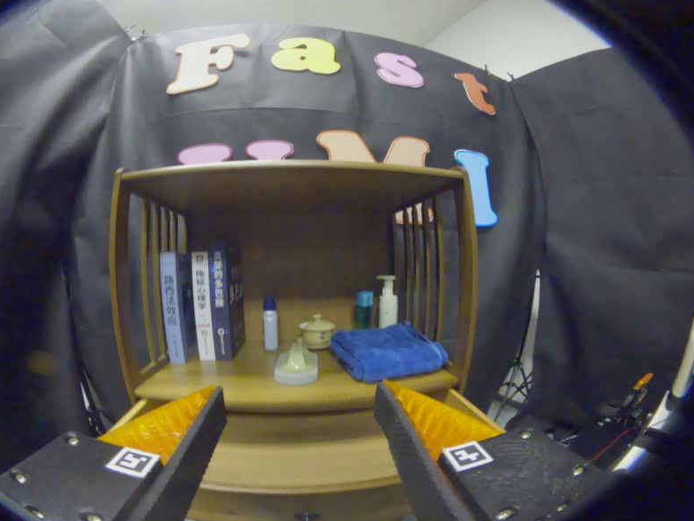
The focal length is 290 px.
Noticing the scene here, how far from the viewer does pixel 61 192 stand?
0.462m

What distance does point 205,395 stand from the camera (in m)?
0.116

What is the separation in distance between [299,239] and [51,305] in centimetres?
70.1

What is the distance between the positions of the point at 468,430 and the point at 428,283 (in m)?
0.505

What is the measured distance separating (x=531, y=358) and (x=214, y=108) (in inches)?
64.23

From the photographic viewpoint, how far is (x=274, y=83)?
68.4 centimetres

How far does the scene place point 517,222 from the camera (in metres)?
0.920

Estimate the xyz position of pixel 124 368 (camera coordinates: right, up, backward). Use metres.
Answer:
(-0.317, -0.178, -0.301)

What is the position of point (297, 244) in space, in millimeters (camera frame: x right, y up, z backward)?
(-123, 47, -718)

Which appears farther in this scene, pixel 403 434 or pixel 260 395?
pixel 260 395

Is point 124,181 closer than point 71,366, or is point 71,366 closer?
point 124,181

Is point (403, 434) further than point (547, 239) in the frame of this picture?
No

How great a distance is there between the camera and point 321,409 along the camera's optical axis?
1.190 ft

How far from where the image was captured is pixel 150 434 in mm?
70

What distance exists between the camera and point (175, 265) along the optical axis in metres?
0.479

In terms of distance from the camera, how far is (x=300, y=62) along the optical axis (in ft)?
2.297

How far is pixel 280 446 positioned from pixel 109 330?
552 millimetres
